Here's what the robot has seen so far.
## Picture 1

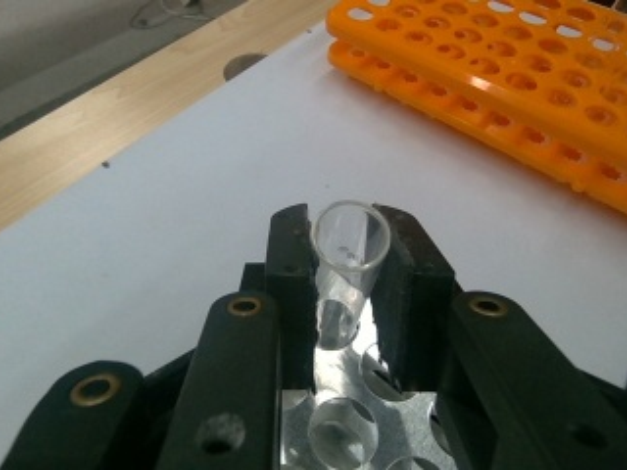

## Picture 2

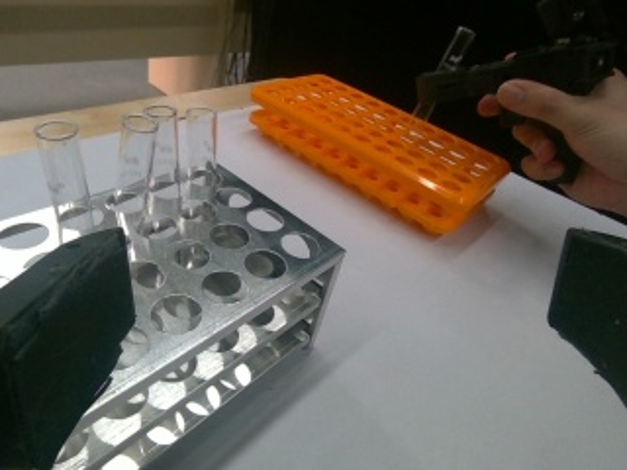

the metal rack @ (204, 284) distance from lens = 0.169 m
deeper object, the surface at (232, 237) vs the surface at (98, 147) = The surface at (98, 147)
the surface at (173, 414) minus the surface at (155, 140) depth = -0.030 m
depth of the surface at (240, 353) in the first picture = 0.062 m
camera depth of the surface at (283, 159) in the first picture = 0.273 m
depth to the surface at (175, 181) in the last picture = 0.217 m
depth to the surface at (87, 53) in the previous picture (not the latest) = 1.490 m
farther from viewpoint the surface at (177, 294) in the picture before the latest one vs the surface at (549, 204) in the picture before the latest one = The surface at (549, 204) in the picture before the latest one
